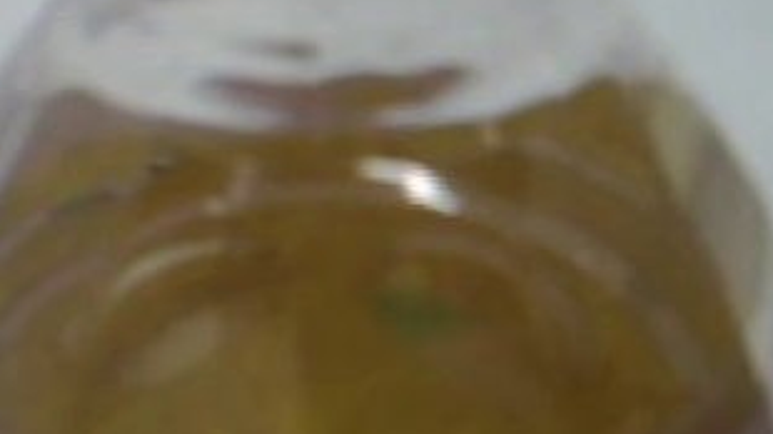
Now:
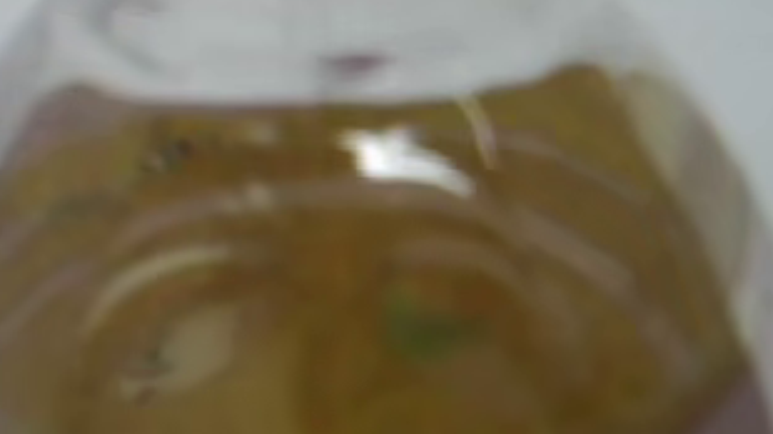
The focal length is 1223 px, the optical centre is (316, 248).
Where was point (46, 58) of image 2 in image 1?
[25, 90]
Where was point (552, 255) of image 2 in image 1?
[531, 276]
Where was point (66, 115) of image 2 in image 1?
[46, 147]
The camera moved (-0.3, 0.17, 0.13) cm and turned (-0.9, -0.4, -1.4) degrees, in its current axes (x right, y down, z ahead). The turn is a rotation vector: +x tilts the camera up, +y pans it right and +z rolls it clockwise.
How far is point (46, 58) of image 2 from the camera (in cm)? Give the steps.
Same point in image 1: (25, 90)
Lens distortion: small
With the camera's turn undone = (25, 90) rotated by (0.9, 0.4, 1.4) degrees = (38, 64)
Shift in x = 38 - 46 = -8 px, too small to triangulate
Estimated depth ≈ 43.1 cm
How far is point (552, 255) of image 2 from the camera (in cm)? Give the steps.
Same point in image 1: (531, 276)
Lens distortion: small
With the camera's turn undone = (531, 276) rotated by (0.9, 0.4, 1.4) degrees = (539, 262)
Shift in x = 539 - 552 = -13 px
Pixels from centre = 539 - 316 = 223 px
Depth = (focal length * move right - pixels from centre * move ahead) / shift = (1223 * (-0.3) - 223 * 0.13) / (-13) = (-366.9 - 28.99) / (-13) = -395.89 / (-13) = 30.5 cm
